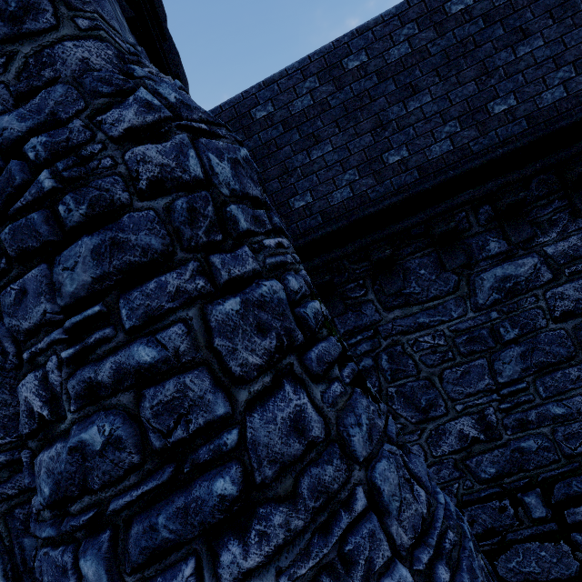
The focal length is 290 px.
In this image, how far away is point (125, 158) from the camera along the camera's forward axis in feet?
7.32

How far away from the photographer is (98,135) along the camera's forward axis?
229 centimetres

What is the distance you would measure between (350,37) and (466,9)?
1.58 m

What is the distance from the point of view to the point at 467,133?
4.09 m

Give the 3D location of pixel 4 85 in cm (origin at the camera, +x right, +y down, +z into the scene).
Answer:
(-241, -173, 245)

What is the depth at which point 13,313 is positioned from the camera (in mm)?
2213

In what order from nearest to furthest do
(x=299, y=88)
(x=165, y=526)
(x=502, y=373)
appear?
(x=165, y=526) < (x=299, y=88) < (x=502, y=373)

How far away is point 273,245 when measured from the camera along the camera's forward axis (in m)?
2.63

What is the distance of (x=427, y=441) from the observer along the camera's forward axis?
4902 mm

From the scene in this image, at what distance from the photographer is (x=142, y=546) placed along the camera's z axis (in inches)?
70.5

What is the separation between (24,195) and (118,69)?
146 cm

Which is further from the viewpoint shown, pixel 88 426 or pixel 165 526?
pixel 88 426

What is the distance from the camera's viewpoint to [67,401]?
2047 mm

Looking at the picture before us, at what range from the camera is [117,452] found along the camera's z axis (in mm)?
1894

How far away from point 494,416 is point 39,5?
24.4 ft

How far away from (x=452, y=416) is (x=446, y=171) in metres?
3.87

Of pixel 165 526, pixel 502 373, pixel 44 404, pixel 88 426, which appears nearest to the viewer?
pixel 165 526

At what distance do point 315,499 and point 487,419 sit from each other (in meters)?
4.15

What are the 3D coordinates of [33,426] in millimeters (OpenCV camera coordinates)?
(-1966, 1030, 2219)

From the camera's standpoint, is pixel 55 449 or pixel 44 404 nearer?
pixel 55 449

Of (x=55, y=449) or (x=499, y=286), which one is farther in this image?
(x=499, y=286)

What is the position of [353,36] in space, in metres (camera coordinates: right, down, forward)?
(0.90, -3.69, 4.23)

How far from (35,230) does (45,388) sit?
1166 mm
